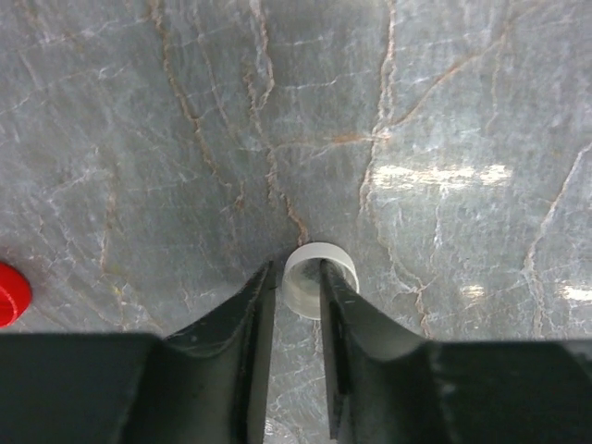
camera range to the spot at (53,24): 4.5 in
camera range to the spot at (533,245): 5.6 in
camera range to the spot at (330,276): 4.9 in
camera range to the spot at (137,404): 1.2 in
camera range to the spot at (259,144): 5.1 in
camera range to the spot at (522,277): 5.9 in
